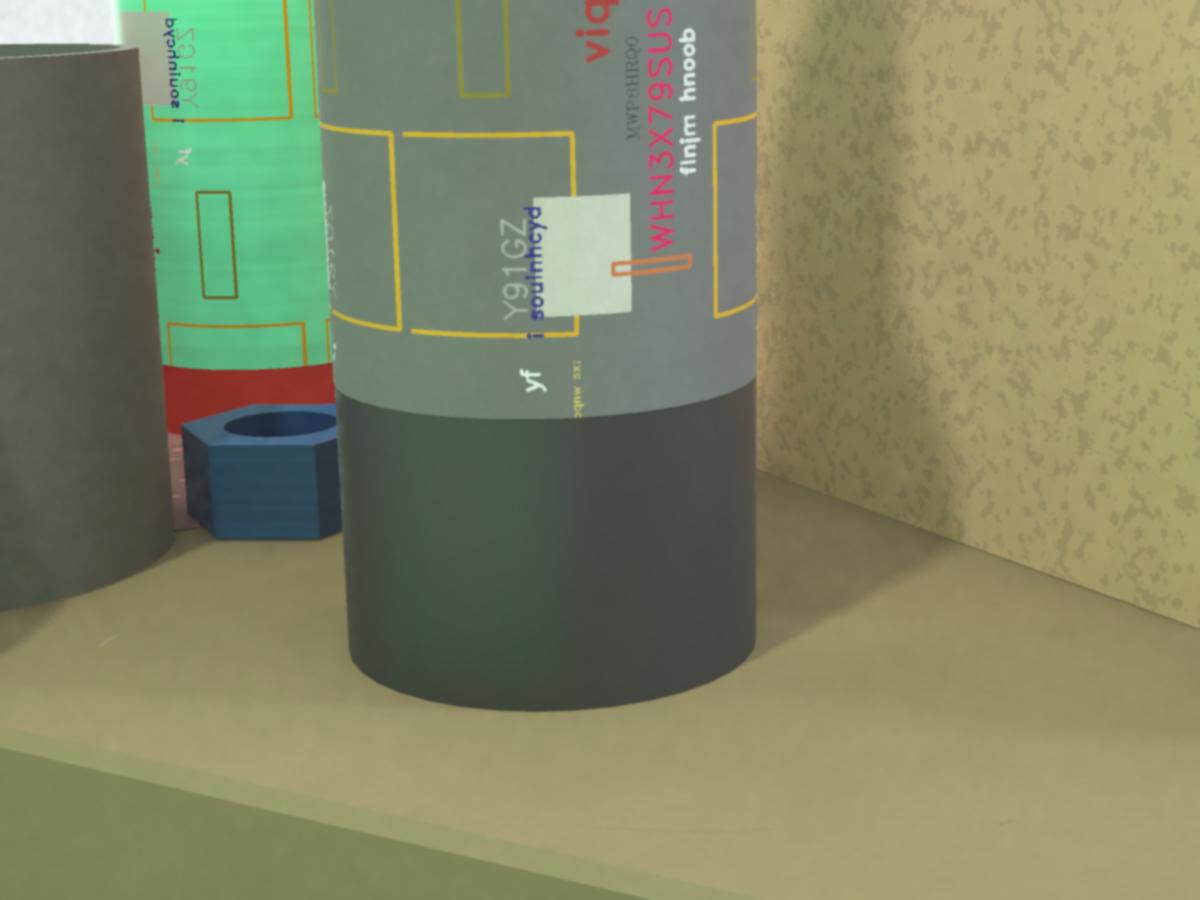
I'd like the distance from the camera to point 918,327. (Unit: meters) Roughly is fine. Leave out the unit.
0.33

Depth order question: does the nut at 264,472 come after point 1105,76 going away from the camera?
Yep

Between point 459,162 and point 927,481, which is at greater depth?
point 927,481

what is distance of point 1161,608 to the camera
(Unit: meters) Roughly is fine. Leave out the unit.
0.29

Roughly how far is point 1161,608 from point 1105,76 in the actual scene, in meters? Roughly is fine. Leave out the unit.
0.08

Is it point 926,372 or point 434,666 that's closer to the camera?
point 434,666

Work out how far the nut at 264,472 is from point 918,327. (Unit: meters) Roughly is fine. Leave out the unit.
0.11

